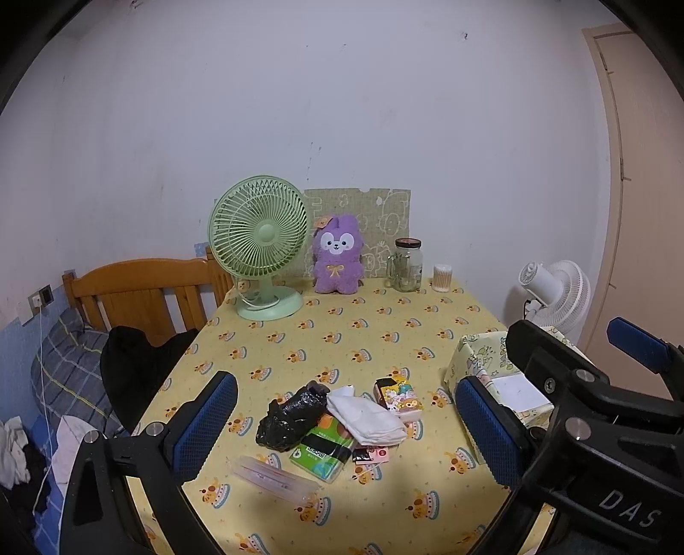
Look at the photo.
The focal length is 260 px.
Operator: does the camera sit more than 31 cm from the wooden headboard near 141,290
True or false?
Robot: true
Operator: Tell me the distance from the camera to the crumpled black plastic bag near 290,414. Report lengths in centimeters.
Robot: 27
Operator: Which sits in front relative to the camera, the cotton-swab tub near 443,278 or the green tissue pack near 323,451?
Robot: green tissue pack
